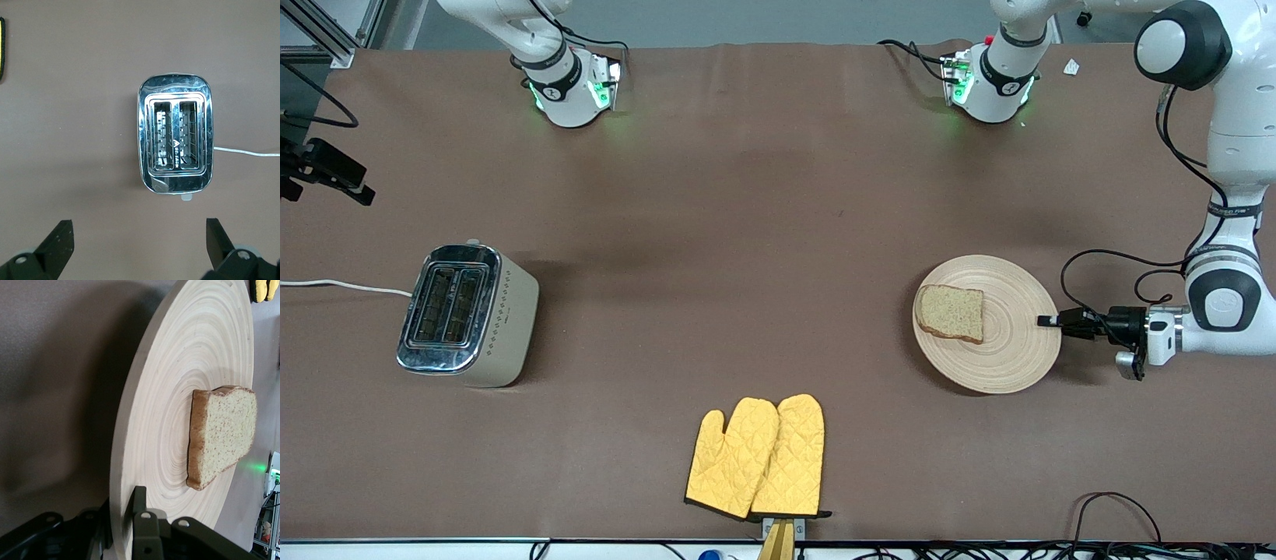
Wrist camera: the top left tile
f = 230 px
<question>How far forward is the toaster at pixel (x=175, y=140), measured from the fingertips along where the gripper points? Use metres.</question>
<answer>0.303</answer>
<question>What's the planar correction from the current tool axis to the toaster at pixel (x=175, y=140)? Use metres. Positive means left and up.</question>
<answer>(-0.057, +0.026)</answer>
